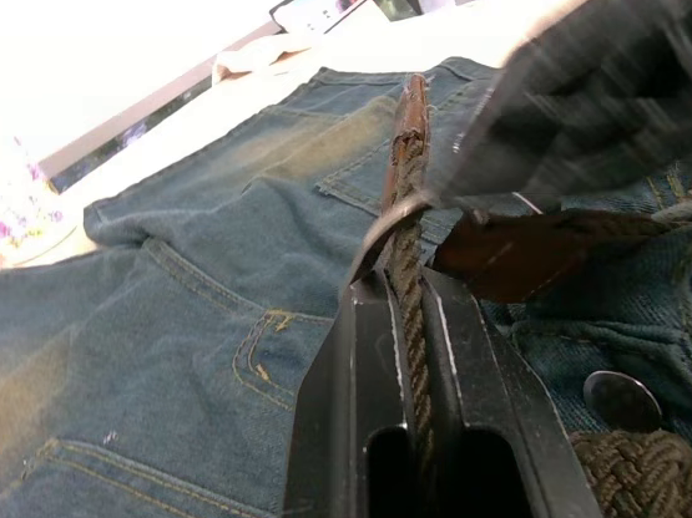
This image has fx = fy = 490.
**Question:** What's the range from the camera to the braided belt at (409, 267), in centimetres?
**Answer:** 7.7 centimetres

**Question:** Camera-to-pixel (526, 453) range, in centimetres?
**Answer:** 5.4 centimetres

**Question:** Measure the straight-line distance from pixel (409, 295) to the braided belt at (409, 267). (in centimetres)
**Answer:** 0.6 centimetres

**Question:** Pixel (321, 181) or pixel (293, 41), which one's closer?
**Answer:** pixel (321, 181)

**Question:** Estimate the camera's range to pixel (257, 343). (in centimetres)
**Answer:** 20.7 centimetres

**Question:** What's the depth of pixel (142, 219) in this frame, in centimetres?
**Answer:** 31.2 centimetres

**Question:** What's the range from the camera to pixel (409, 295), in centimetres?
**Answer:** 7.3 centimetres

